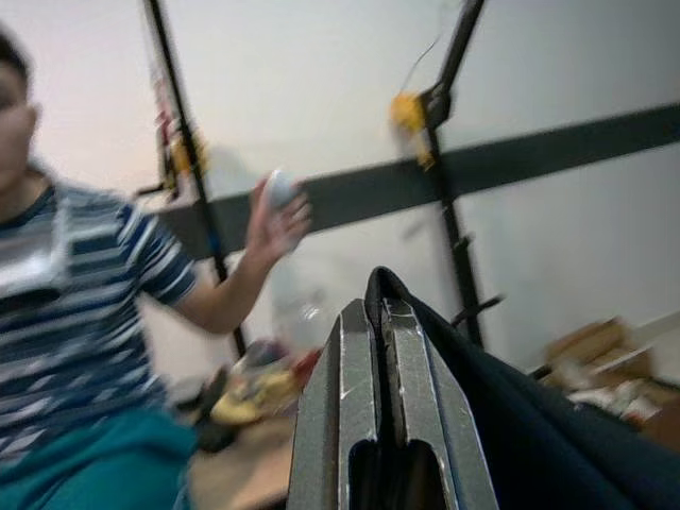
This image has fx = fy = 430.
Please report the distance between the lens and the surface at x=550, y=427. [millimetres] A rough figure will do.
Approx. 86 millimetres.
What's the camera depth reading for the striped shirt near x=95, y=309 (millimetres)? A rough figure will do.
Approx. 734 millimetres.
Would you say the surface at x=436, y=321 or the surface at x=151, y=218 is farther from the camera?
The surface at x=151, y=218.
Which is at a greater distance from the camera, the surface at x=340, y=418 or the surface at x=115, y=209?
The surface at x=115, y=209.
i need the depth for the surface at x=592, y=470
[millimetres] A rough figure will do.
Approx. 81 millimetres.
Tell me how far into the scene the surface at x=578, y=490 sits, measured from the camera. [millimetres] A rough figure will do.
Approx. 83 millimetres.
Could you tell me how far apart the striped shirt near x=95, y=309 and the surface at x=592, y=470 really are (millimetres)? A rough figure will do.
Approx. 802 millimetres.
